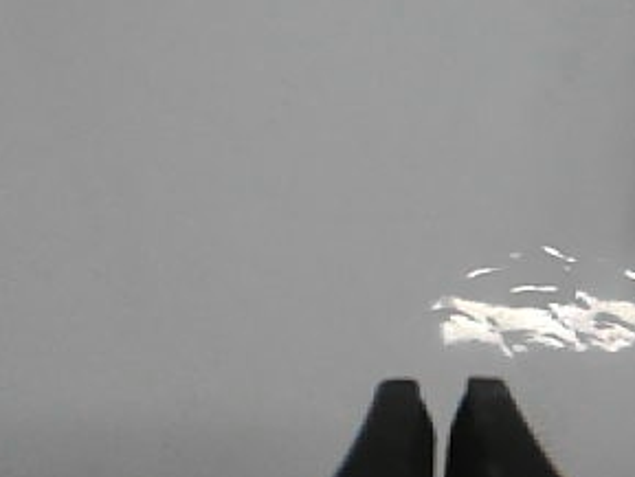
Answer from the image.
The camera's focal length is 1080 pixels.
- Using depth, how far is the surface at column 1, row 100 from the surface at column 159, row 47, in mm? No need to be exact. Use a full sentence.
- The real-world distance between the surface at column 1, row 100 and the surface at column 159, row 47 is approximately 41 mm.
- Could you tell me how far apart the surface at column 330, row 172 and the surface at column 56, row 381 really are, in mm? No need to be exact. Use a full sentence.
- The vector from the surface at column 330, row 172 to the surface at column 56, row 381 has a length of 83 mm.
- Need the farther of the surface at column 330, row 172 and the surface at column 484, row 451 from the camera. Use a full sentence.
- Of the surface at column 330, row 172 and the surface at column 484, row 451, the one with the larger depth is the surface at column 330, row 172.
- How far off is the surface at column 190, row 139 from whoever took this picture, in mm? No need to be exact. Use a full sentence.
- The surface at column 190, row 139 has a depth from the camera of 281 mm.
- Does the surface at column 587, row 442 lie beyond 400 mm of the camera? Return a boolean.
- false
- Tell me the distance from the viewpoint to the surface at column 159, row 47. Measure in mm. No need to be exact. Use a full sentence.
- From where the picture was taken, the surface at column 159, row 47 is about 285 mm away.
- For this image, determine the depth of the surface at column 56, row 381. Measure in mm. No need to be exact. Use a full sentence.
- The range from the camera to the surface at column 56, row 381 is 275 mm.
